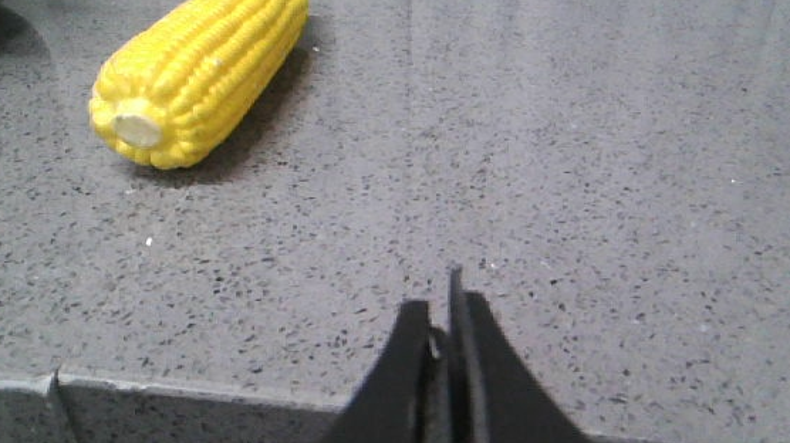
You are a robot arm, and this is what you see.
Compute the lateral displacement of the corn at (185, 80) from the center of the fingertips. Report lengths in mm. left: 94
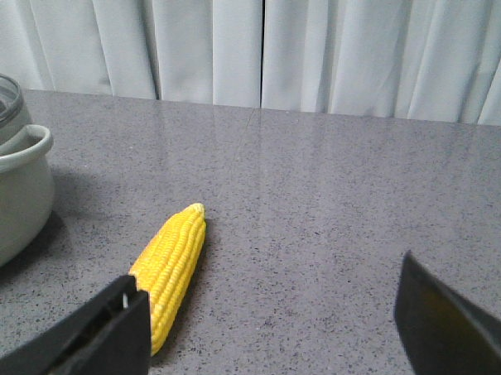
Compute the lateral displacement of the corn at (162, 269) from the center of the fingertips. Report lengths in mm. left: 86
